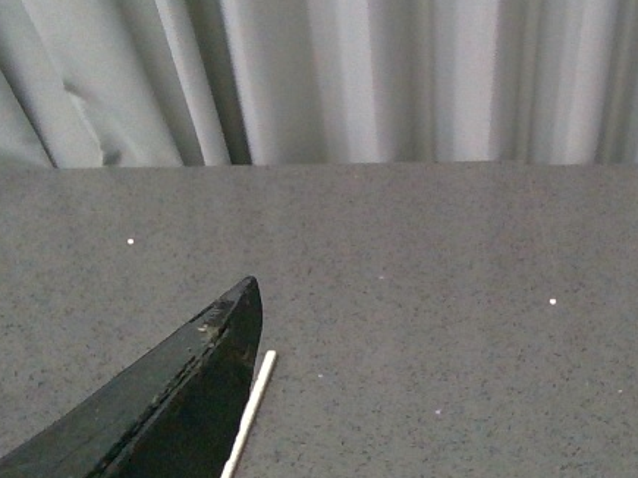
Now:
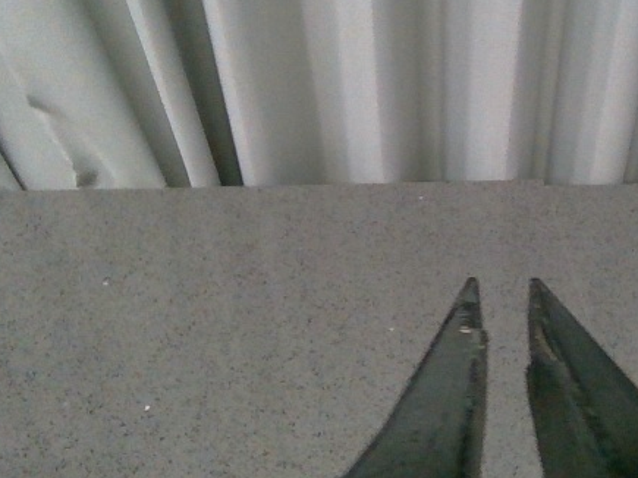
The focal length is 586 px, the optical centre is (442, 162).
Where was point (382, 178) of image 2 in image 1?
[377, 157]
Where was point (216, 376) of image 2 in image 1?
hidden
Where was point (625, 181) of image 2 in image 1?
[598, 161]
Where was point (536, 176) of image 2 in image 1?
[517, 157]
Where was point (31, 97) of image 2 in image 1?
[67, 82]
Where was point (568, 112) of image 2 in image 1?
[545, 99]
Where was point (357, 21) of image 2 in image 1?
[354, 14]
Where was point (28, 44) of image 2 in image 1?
[67, 33]
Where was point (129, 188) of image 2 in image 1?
[150, 166]
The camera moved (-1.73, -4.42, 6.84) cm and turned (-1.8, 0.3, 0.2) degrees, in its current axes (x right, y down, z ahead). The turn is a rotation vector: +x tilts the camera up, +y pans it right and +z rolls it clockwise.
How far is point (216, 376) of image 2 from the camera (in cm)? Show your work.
In image 1: hidden, so can't triangulate
Depth ≈ 42.2 cm
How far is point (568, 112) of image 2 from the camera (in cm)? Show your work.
In image 1: (545, 99)
Lens distortion: small
With the camera's turn undone = (545, 99) rotated by (1.8, -0.3, -0.2) degrees = (542, 80)
Disparity in y = 80 - 112 = -32 px
Pixels from centre = 80 - 162 = -82 px
Depth = (focal length * move down - pixels from centre * move ahead) / disparity = (586 * (-4.42) - (-82) * 6.84) / (-32) = (-2590.12 - (-560.88)) / (-32) = -2029.24 / (-32) = 63.4 cm
